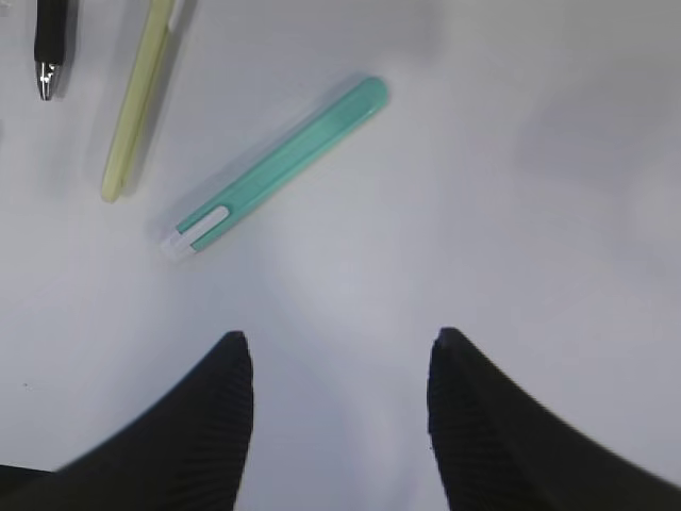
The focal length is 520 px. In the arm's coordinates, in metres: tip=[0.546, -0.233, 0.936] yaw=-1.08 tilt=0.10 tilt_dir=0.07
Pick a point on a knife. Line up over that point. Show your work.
Knife: pixel (279, 162)
Where the gripper would land: (320, 190)
Error right in the image: about -0.019 m
Error up in the image: about 0.016 m
Image right, in the arm's axes = (cos(yaw), sin(yaw)) = (cos(-1.08), sin(-1.08)) = (0.471, -0.882)
Image up, in the arm's axes = (-sin(yaw), cos(yaw)) = (0.882, 0.471)
Move = error right * image right + error up * image up = -0.019 * (0.471, -0.882) + 0.016 * (0.882, 0.471) = (0.005, 0.024) m
Goal = tip + move = (0.546, -0.233) + (0.005, 0.024) = (0.551, -0.209) m
Length of the move = sqrt(0.005^2 + 0.024^2) = 0.025 m
Already lined up (within 0.02 m)? 0.025 >= 0.02, so no
